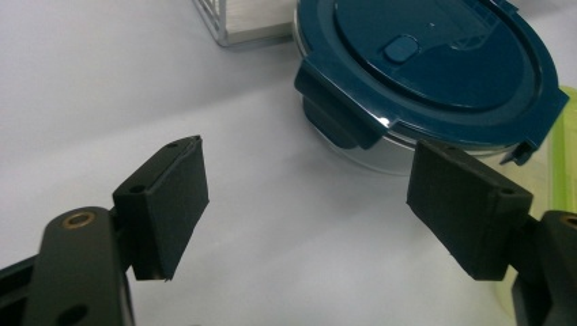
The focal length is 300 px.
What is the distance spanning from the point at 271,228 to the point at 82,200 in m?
0.10

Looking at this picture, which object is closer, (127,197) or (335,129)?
(127,197)

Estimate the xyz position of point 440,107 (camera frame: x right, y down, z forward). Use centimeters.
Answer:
(7.1, -2.6, 13.8)

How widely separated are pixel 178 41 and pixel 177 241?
176 millimetres

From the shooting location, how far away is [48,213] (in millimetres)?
144

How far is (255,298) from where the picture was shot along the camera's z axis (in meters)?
0.14

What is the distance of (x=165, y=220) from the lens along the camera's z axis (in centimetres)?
7.7

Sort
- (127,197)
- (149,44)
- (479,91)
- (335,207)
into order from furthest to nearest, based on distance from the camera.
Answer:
(149,44)
(335,207)
(479,91)
(127,197)

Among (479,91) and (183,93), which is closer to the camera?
(479,91)

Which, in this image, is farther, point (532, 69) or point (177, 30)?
point (177, 30)

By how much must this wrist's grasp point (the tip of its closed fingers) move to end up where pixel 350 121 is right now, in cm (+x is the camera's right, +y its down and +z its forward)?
(2.3, -1.4, 2.7)

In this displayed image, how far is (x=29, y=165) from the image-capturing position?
153 mm

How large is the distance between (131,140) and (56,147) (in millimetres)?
37

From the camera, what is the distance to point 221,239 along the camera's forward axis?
6.04 inches

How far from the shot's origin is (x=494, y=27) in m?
0.17

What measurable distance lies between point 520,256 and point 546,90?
5.12 inches

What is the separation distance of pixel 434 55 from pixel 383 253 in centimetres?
11.0

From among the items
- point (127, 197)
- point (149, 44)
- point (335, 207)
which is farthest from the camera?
point (149, 44)

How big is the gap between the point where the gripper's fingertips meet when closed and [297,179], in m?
0.07

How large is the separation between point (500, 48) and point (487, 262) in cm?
14.2

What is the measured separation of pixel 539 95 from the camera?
0.499 ft

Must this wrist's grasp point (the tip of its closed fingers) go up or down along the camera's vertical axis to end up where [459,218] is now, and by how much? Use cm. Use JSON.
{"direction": "down", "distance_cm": 2.0}

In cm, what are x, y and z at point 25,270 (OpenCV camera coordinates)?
(-5.5, 2.3, 6.1)

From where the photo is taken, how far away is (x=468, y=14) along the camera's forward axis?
173 millimetres

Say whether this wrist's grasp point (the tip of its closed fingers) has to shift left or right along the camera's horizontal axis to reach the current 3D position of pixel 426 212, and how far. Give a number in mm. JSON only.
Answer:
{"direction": "right", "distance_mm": 41}

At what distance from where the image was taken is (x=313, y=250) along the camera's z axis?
0.16 meters

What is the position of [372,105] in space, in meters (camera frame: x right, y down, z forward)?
(0.037, -0.025, 0.130)
